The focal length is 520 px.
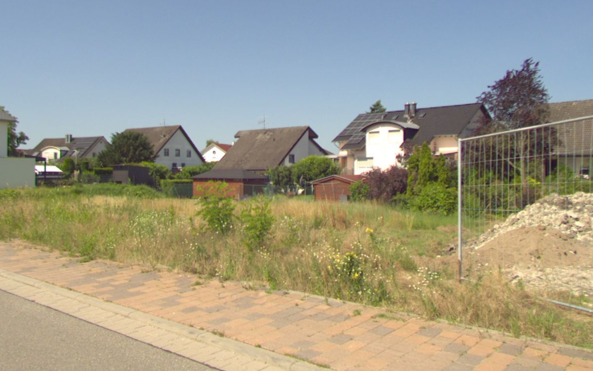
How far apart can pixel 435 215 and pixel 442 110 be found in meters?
33.3

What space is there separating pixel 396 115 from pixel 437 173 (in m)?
31.2

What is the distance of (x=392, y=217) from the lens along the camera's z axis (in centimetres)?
2982

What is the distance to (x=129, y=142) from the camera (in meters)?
69.8

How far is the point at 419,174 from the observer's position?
3428cm

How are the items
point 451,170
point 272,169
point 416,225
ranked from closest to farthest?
1. point 416,225
2. point 451,170
3. point 272,169

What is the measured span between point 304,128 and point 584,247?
61729 millimetres

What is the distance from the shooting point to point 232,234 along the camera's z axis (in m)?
7.76

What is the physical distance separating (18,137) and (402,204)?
198 feet

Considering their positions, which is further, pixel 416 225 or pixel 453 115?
pixel 453 115

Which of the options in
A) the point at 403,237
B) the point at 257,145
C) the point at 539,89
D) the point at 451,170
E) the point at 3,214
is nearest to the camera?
the point at 3,214

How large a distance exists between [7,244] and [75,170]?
200 ft

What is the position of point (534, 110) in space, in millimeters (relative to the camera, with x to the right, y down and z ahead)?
(13537, -4264, 31308)

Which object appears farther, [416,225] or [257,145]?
[257,145]

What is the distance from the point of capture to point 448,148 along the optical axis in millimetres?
55761

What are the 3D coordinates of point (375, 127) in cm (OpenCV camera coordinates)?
(876, -640, 5940)

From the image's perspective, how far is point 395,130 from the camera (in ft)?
190

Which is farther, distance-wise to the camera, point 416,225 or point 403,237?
point 416,225

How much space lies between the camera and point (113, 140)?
71.6 meters

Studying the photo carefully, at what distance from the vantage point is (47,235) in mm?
9432

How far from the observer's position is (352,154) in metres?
61.5

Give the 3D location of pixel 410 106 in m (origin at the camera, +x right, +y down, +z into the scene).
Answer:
(13.29, -9.10, 62.46)

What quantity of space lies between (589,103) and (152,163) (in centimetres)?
5266
